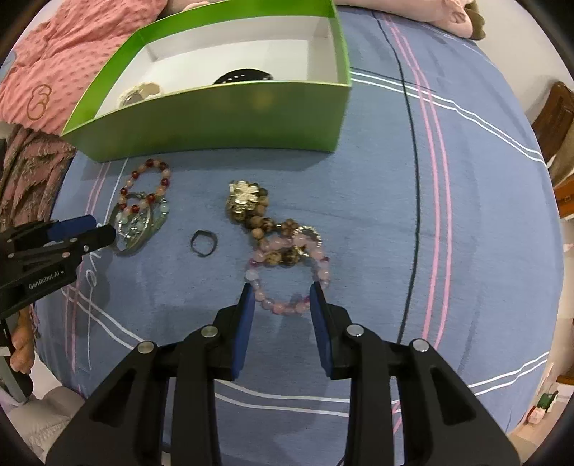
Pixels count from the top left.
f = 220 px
[INFO] estimated depth of the surface at (120, 299): 15.6 centimetres.
[INFO] the surface at (158, 174) observed depth: 17.8 centimetres.
[INFO] depth reading for the surface at (229, 326): 8.2 centimetres.
[INFO] the surface at (192, 322) distance from lens: 14.9 centimetres.
[INFO] front-most of the surface at (267, 376), the surface at (238, 347): The surface at (238, 347).
